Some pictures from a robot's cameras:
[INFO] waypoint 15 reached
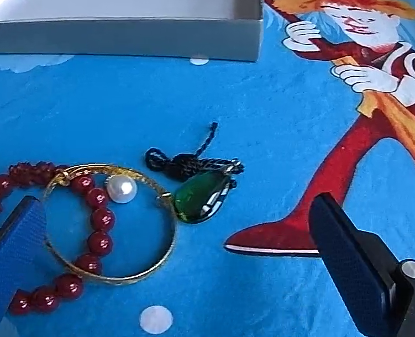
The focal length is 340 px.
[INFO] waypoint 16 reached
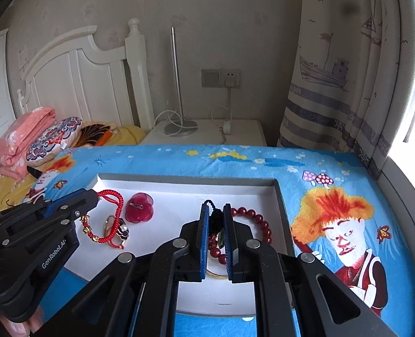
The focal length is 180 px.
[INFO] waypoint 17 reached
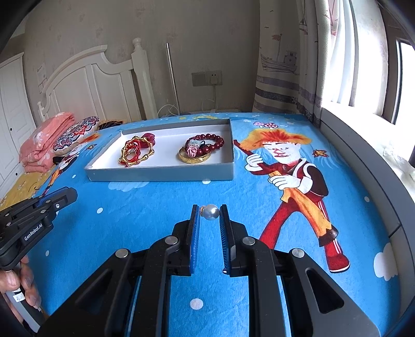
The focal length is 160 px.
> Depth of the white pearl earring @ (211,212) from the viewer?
4.8 inches.
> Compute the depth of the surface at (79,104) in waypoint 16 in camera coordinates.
32.5 inches.
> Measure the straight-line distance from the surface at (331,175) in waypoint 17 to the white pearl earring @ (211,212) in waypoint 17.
9.3 inches.
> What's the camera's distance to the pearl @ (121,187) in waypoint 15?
6.1 inches.
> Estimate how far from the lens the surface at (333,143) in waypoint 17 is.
11.6 inches.
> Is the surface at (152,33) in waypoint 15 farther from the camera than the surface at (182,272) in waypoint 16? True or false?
True.
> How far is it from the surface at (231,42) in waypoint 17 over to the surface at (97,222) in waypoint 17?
38.8 inches.
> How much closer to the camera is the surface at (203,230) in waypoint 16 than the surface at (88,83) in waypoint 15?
5.2 inches.
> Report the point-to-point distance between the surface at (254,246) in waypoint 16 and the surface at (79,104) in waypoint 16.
47.3 inches.
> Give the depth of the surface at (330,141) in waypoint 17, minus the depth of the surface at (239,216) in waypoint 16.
3.4 inches.
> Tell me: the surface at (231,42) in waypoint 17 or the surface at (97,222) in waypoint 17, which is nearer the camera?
The surface at (97,222) in waypoint 17.
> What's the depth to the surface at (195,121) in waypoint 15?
7.6 inches.
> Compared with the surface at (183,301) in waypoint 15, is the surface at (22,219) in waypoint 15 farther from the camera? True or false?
False.
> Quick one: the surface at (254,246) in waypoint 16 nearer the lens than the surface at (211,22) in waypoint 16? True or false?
True.
